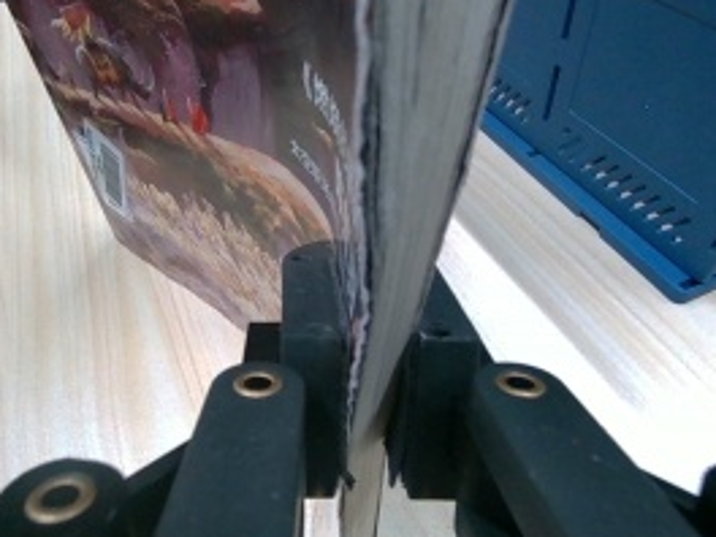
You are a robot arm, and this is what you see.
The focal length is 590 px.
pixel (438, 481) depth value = 83 mm
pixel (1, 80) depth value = 341 mm
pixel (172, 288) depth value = 224 mm
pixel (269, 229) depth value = 146 mm
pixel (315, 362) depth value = 79 mm
